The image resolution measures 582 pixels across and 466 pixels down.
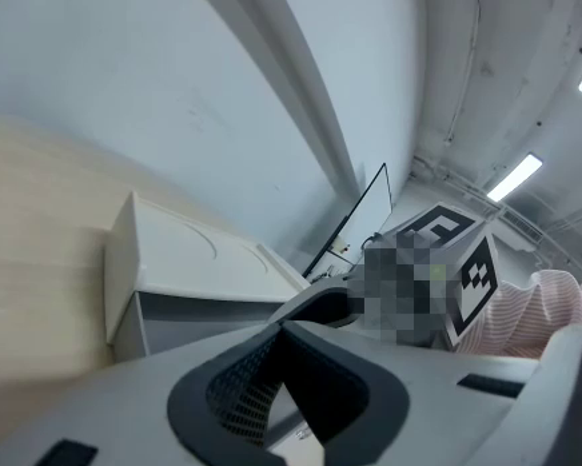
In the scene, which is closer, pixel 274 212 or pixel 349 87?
pixel 349 87

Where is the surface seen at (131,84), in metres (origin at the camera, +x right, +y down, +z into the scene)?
(-0.483, -0.446, 0.416)

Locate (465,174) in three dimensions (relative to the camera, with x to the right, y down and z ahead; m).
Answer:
(2.999, -0.955, 2.779)

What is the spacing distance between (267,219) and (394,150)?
176.2cm

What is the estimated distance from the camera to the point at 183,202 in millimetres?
609

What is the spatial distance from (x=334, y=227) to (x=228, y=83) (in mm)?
2076

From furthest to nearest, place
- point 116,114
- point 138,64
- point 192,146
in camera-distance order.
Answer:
point 192,146 > point 116,114 > point 138,64

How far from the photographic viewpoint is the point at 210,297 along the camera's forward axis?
0.547 ft

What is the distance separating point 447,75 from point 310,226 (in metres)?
2.20

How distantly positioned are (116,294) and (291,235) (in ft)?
5.42

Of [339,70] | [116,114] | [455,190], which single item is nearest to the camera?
[116,114]

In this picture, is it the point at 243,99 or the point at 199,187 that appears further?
the point at 199,187

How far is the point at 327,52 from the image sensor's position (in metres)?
0.68

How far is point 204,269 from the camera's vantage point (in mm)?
193

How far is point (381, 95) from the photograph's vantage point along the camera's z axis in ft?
3.94

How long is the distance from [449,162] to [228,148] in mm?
3673

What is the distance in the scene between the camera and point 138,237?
0.13 m

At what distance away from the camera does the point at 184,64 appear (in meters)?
0.49

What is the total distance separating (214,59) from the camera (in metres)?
0.54

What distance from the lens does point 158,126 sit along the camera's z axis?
1.843 ft

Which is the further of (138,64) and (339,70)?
(339,70)

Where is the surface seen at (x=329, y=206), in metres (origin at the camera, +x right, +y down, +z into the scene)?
(0.383, -0.267, 1.995)

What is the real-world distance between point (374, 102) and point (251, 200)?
1.08 meters
